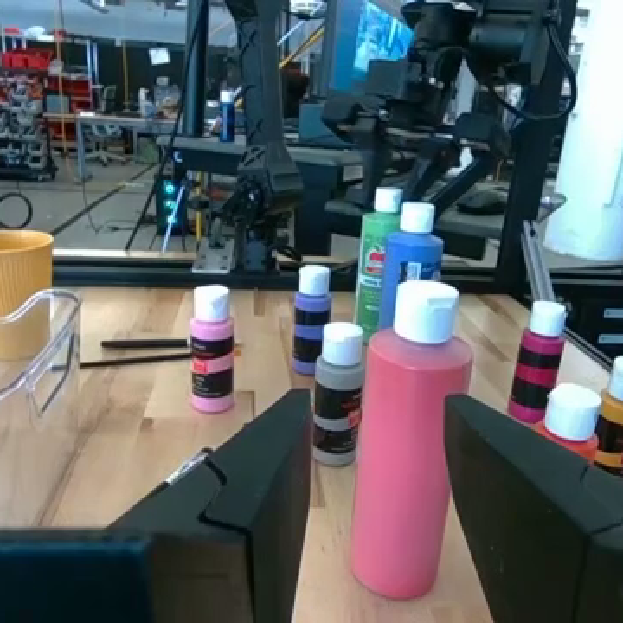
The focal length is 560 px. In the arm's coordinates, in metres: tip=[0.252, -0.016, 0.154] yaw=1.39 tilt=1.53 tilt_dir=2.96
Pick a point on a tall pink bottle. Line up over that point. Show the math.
Tall pink bottle: at (421, 360)
Where the gripper would land: below the picture
Gap right in the picture: about 0.035 m
Gap up in the picture: about 0.131 m
Picture right, in the arm's axes = (cos(yaw), sin(yaw)) = (cos(1.39), sin(1.39)) = (0.180, 0.984)
Picture up, in the arm's axes = (-sin(yaw), cos(yaw)) = (-0.984, 0.180)
Move = gap right * picture right + gap up * picture up = 0.035 * (0.180, 0.984) + 0.131 * (-0.984, 0.180) = (-0.123, 0.058) m
New position = tip + move = (0.252, -0.016) + (-0.123, 0.058) = (0.129, 0.042) m
Distance to move = sqrt((-0.123)^2 + 0.058^2) = 0.136 m
Lined up before the move (within 0.02 m)? 0.136 >= 0.02, so no
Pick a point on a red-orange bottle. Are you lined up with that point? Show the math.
Red-orange bottle: at (568, 426)
Where the gripper would land: below the picture
Gap right in the picture: about 0.127 m
Gap up in the picture: about 0.163 m
Picture right, in the arm's axes = (cos(yaw), sin(yaw)) = (cos(1.39), sin(1.39)) = (0.180, 0.984)
Picture up, in the arm's axes = (-sin(yaw), cos(yaw)) = (-0.984, 0.180)
Move = gap right * picture right + gap up * picture up = 0.127 * (0.180, 0.984) + 0.163 * (-0.984, 0.180) = (-0.138, 0.154) m
New position = tip + move = (0.252, -0.016) + (-0.138, 0.154) = (0.114, 0.138) m
Distance to move = sqrt((-0.138)^2 + 0.154^2) = 0.207 m
Lined up (within 0.02 m)? 0.207 >= 0.02, so no
